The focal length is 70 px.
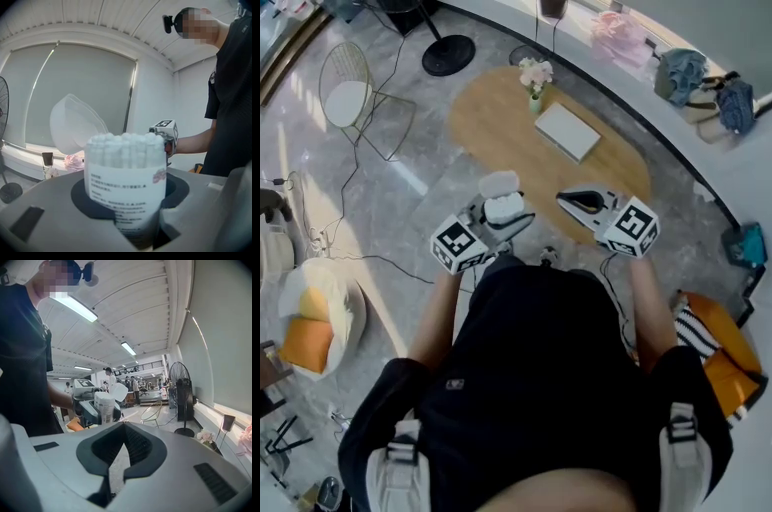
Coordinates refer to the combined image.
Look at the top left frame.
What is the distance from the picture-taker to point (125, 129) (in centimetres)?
140.5

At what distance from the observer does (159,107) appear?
139.6 centimetres

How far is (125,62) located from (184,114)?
1696mm

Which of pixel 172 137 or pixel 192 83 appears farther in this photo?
pixel 192 83

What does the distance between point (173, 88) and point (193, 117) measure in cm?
90.7

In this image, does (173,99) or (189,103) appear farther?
(173,99)

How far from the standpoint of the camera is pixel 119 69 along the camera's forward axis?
1269 mm

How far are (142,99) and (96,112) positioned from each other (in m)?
0.817

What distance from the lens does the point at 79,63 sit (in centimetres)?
98.3

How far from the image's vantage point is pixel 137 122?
1.229 m

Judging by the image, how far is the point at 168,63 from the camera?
4.473ft

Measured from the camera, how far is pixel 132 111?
4.234ft

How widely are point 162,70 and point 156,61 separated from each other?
0.249m

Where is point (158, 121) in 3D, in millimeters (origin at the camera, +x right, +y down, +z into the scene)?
(641, -84, 1400)

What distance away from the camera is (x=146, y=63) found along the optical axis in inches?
48.79

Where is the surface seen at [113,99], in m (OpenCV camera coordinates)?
(-0.229, -0.482, 1.291)

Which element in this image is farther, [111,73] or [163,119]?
[163,119]
